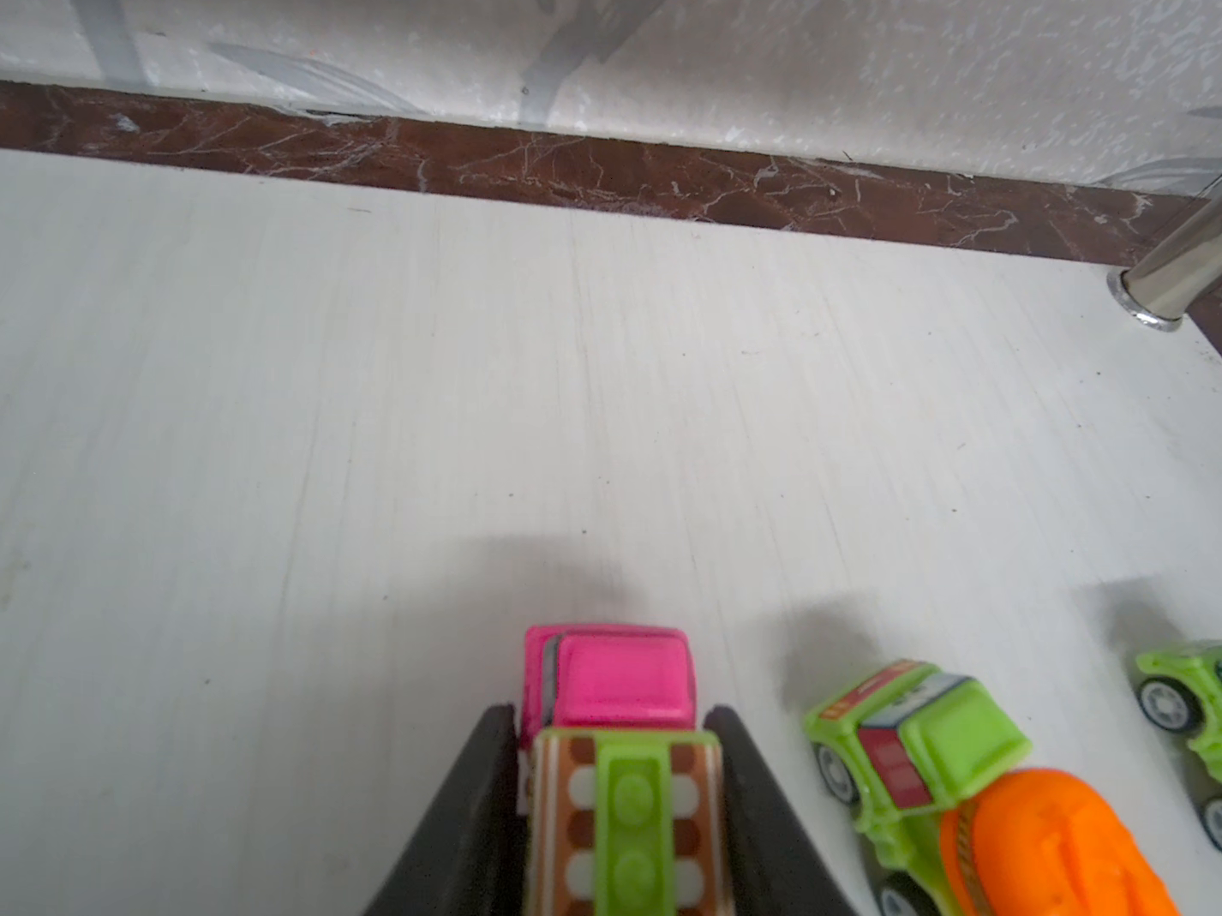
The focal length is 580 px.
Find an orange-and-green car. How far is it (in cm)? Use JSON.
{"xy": [1002, 849], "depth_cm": 8.4}
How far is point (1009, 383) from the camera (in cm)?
19.1
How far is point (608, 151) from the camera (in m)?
0.32
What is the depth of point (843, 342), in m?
0.18
